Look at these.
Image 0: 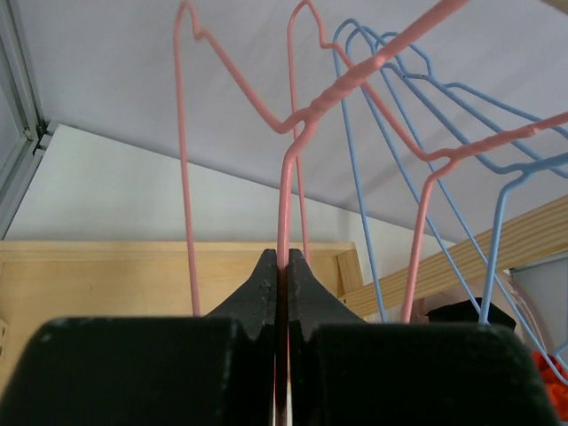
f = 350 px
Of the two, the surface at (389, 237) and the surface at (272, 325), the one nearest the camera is the surface at (272, 325).
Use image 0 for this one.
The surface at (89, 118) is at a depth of 56.5 centimetres.
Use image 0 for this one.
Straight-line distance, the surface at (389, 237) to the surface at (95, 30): 66.8 centimetres.
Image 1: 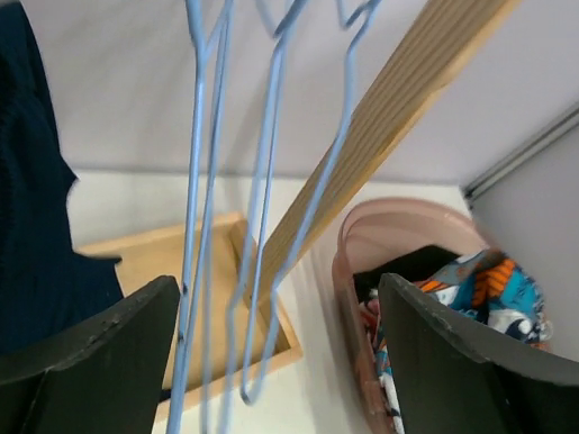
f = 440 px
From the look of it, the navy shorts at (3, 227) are 24.8 centimetres from the camera.
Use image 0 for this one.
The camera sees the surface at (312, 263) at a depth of 67.8 centimetres.
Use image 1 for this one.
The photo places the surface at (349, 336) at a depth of 69.2 centimetres.
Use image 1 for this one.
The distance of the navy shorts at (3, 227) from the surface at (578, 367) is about 27.8 centimetres.
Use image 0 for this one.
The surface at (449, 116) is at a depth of 50.4 centimetres.
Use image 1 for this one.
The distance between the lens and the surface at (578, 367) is 7.2 centimetres.
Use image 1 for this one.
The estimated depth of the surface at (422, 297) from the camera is 11.9 centimetres.
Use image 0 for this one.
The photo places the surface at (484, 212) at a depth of 75.4 centimetres.
